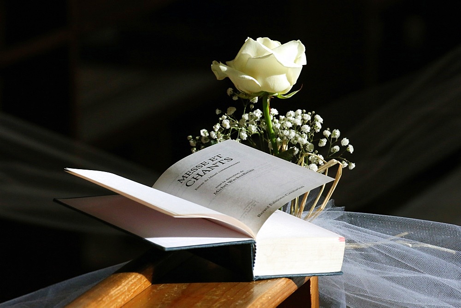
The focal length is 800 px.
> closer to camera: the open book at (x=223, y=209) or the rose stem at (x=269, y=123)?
The open book
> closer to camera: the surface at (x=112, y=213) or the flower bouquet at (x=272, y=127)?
The surface at (x=112, y=213)
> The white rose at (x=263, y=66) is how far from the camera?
61.6 centimeters
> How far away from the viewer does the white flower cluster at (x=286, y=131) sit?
63.9 centimeters
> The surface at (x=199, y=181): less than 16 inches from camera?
No
